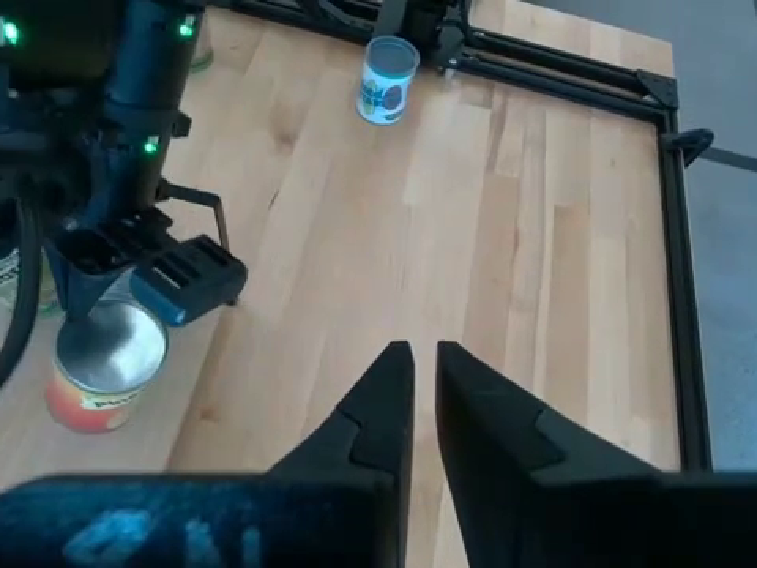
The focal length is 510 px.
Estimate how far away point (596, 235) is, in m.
0.63
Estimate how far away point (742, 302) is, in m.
1.64
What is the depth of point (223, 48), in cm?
68.1
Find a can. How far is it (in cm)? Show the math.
Location: (111, 341)
Edge pixels: (56, 343), (144, 387)
Span in pixels = sqrt((144 - 56)^2 + (387 - 343)^2) = 98 px
True span ≈ 6.0 cm
Depth = focal length * true span / span in pixels = 510 * 6.0 / 98 = 31.2 cm
